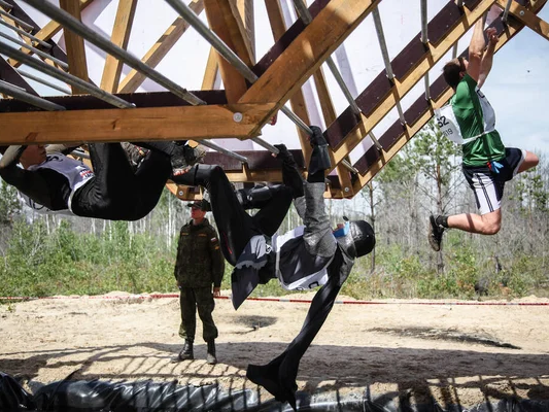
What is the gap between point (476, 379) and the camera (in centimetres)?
511

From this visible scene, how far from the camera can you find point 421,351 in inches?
262

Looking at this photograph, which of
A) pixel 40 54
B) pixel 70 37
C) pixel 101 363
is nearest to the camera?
pixel 70 37

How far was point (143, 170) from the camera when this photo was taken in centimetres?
343

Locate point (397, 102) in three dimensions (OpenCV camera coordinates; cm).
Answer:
(104, -87, 478)

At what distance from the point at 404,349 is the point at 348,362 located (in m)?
1.03

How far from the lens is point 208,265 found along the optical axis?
6.09 metres

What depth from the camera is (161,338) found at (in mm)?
7769

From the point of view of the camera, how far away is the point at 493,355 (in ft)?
20.7

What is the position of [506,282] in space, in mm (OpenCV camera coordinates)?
(4922, 1629, 12037)

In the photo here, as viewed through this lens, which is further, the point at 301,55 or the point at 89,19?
the point at 89,19

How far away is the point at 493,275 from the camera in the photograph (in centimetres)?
1221

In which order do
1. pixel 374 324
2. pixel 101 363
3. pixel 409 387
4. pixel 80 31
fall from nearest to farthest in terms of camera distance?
1. pixel 80 31
2. pixel 409 387
3. pixel 101 363
4. pixel 374 324

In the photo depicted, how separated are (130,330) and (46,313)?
2.28 meters

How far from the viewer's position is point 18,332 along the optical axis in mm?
7998

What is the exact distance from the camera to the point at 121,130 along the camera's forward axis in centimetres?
287

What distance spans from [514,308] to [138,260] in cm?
1100

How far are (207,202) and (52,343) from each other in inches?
155

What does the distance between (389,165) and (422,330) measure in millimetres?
10210

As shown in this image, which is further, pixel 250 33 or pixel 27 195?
pixel 250 33

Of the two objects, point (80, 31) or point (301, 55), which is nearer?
point (80, 31)

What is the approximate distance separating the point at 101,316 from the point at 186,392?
5.30 meters

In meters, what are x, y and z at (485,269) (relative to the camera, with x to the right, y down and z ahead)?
(4.87, 1.46, 13.08)
